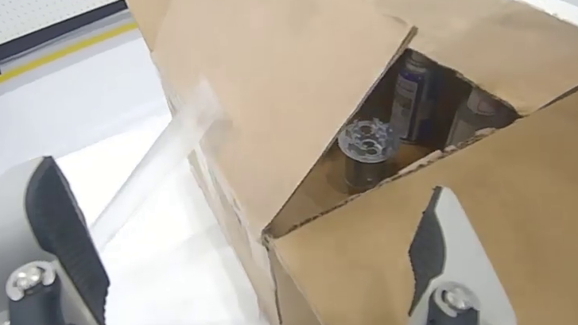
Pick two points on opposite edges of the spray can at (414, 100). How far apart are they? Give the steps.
True span ≈ 4.0 cm
Edge pixels: (393, 97), (433, 103)
Span in the image = √((433 - 393)² + (103 - 97)²) = 40 px
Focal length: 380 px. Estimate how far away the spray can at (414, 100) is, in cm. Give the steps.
Depth = focal length · true span / span in the image = 380 · 4.0 / 40 = 38.0 cm
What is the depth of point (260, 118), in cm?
21.0
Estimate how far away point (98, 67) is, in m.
1.988
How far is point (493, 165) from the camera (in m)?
0.195
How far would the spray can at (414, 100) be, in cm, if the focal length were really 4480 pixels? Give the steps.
Depth = focal length · true span / span in the image = 4480 · 4.0 / 40 = 448.0 cm
